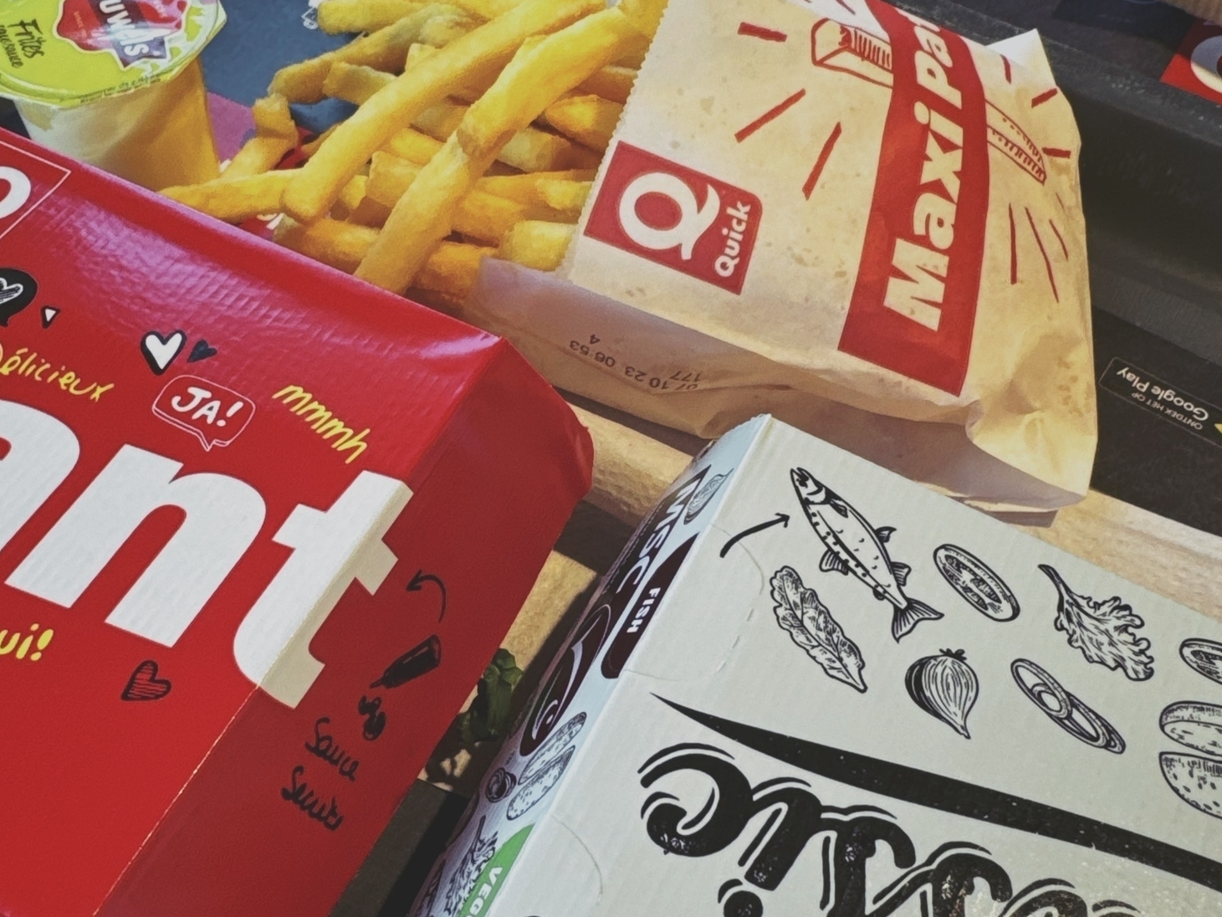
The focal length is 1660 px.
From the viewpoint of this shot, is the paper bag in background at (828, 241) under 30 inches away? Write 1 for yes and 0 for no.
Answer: 1
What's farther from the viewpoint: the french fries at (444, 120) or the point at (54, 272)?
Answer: The french fries at (444, 120).
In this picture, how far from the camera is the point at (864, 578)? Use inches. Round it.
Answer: 11 inches.
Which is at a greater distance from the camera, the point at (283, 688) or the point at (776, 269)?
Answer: The point at (776, 269).
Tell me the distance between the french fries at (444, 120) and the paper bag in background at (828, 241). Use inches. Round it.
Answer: 4 inches.
